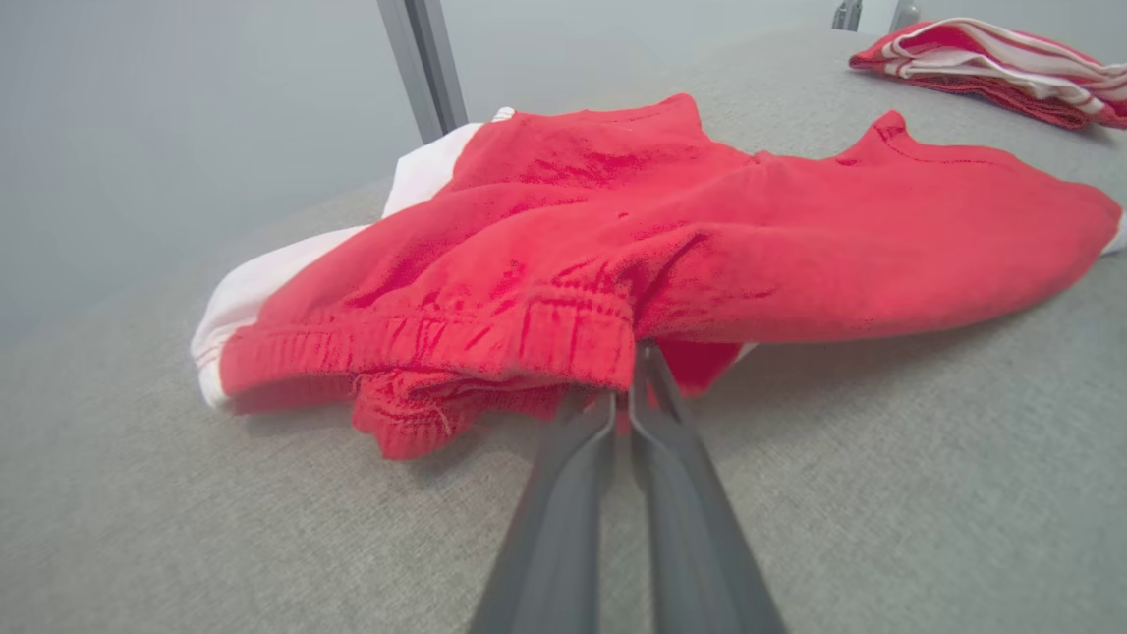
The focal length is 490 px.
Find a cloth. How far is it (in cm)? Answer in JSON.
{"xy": [958, 55], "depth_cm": 34.0}
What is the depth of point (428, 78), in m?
0.557
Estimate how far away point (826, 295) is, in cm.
13.7
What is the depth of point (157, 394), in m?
0.184
